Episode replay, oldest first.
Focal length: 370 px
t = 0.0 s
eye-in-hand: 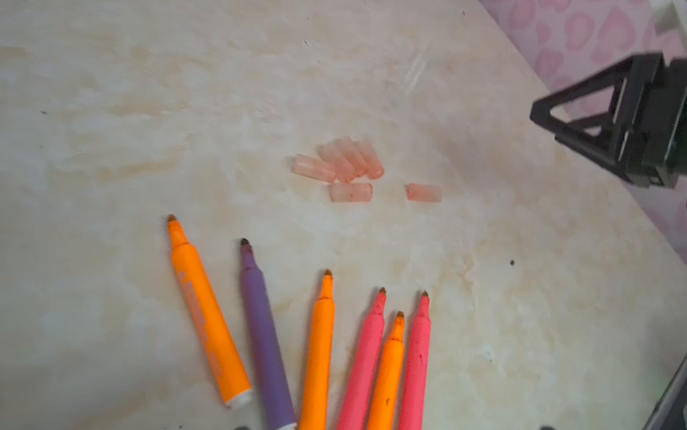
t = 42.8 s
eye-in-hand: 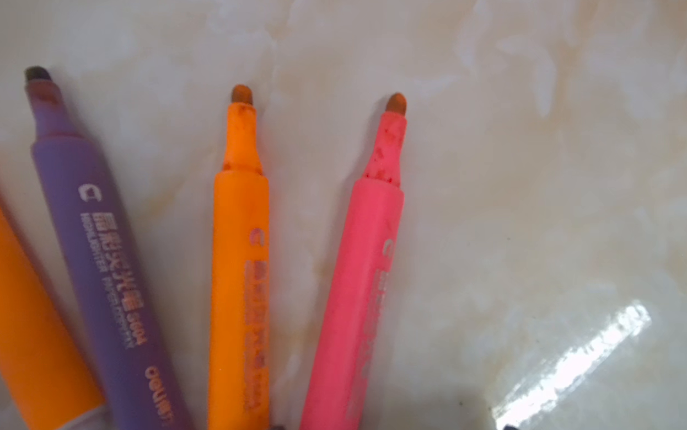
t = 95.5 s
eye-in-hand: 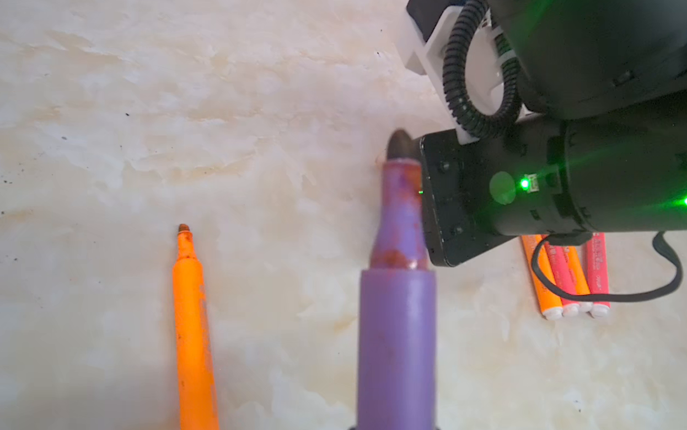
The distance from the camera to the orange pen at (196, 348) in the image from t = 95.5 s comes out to 0.191m.
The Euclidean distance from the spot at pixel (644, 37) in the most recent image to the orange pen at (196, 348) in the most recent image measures 0.211m.
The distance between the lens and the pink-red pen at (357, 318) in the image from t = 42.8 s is 0.095m.
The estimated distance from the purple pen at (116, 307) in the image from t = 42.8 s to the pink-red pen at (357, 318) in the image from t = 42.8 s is 0.063m.
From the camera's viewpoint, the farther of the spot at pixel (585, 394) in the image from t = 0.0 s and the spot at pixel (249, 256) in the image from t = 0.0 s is the spot at pixel (585, 394) in the image from t = 0.0 s.
